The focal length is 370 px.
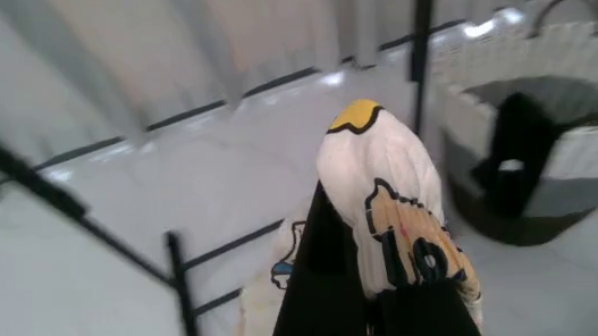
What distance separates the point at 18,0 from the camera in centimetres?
102.2

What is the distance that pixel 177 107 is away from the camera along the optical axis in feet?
4.684

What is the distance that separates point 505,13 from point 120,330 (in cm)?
180.9

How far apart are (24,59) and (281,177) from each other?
2.759 feet

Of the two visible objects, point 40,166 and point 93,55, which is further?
point 40,166

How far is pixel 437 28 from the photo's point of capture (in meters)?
1.493

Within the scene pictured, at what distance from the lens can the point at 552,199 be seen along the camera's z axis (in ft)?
2.462

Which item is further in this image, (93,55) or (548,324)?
(93,55)

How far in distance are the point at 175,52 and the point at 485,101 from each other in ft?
3.266

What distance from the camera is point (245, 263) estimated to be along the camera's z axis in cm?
106.7

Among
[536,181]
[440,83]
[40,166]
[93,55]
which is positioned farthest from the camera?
[40,166]

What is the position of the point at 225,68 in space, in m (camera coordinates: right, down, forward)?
(-0.261, -0.356, 1.340)

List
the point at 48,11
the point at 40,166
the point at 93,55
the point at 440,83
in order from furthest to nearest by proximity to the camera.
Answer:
the point at 40,166 → the point at 93,55 → the point at 48,11 → the point at 440,83

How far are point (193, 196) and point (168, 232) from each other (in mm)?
151

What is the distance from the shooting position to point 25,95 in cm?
121.9

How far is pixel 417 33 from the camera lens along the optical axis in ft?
2.180

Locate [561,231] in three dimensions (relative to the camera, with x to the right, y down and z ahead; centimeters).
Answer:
(66.0, 15.9, 88.0)

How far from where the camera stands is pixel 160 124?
4.736ft

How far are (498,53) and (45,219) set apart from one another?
1.459m

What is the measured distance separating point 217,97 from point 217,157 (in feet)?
0.849

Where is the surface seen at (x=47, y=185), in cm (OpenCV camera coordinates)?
(-40.9, 2.9, 62.2)

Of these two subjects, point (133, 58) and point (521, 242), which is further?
point (133, 58)

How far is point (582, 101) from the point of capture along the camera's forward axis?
34.23 inches
